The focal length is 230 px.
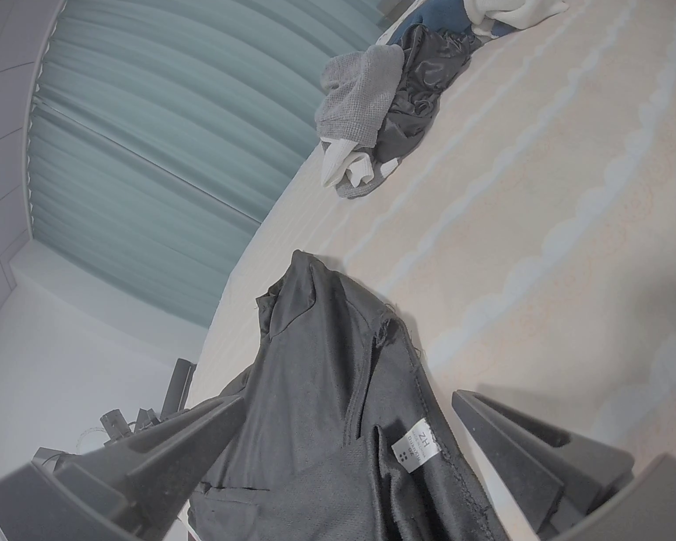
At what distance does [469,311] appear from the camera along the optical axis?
11.7 centimetres

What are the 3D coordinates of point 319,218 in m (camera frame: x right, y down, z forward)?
(-0.033, -0.096, 0.420)

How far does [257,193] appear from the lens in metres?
1.557

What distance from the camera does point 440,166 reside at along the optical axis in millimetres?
199

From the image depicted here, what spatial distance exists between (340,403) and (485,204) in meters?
0.176

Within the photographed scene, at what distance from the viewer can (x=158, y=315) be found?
2.090 metres

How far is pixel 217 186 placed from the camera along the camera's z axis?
58.38 inches

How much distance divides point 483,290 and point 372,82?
0.263 m

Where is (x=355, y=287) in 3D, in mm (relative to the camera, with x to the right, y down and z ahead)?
(16, 16, 206)

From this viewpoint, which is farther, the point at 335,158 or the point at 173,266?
the point at 173,266

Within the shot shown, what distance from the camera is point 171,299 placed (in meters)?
2.074

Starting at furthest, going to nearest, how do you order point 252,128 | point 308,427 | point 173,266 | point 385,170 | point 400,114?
point 173,266
point 252,128
point 385,170
point 400,114
point 308,427

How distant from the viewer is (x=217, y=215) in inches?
63.47

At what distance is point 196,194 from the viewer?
148.7cm

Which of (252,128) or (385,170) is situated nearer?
(385,170)

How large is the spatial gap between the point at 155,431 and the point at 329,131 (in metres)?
0.309

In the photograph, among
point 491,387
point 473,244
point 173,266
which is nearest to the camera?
point 491,387

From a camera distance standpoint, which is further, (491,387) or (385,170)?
(385,170)

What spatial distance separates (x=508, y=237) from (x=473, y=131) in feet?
0.441

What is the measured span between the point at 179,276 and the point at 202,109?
4.805 ft

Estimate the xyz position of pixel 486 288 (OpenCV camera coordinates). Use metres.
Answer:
(0.084, 0.009, 0.114)

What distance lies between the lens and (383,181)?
0.917 feet

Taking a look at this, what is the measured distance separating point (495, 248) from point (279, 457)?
9.84 inches
